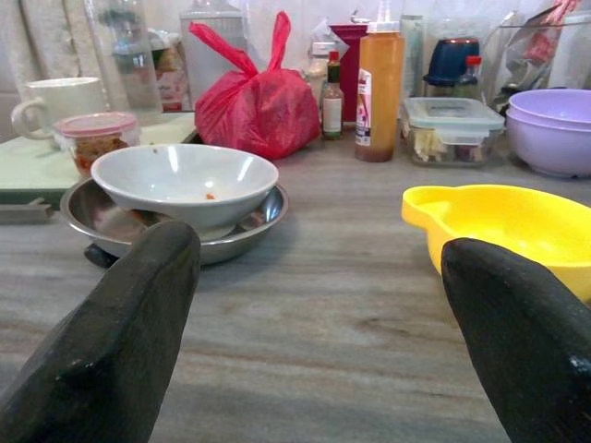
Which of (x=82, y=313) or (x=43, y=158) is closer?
(x=82, y=313)

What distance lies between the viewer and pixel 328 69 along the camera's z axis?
545 mm

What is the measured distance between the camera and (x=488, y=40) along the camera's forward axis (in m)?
0.612

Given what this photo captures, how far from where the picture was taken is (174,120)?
638 millimetres

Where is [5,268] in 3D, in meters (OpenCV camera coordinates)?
(-0.234, 0.038, 0.295)

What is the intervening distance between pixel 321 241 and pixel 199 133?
0.998 feet

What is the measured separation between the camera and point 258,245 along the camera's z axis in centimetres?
31.5

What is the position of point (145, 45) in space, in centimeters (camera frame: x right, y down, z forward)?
(-24.5, -27.9, 59.1)

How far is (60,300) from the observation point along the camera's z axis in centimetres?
25.8

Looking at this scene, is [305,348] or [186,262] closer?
[186,262]

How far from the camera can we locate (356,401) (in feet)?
0.608

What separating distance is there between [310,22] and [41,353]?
0.742 meters

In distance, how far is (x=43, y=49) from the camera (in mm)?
812

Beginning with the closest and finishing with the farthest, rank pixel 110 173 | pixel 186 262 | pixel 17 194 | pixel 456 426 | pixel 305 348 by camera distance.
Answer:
1. pixel 186 262
2. pixel 456 426
3. pixel 305 348
4. pixel 110 173
5. pixel 17 194

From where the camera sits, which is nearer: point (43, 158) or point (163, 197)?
point (163, 197)

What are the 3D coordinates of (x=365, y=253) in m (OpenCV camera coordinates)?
(0.053, 0.026, 0.302)

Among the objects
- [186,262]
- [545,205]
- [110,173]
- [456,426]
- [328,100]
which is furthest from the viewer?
[328,100]

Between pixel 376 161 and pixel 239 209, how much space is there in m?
0.267

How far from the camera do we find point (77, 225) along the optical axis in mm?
255

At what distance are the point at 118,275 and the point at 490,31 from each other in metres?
0.723

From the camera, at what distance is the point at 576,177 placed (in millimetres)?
428

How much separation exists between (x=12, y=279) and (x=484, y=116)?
1.653 ft

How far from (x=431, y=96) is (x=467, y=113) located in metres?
0.202
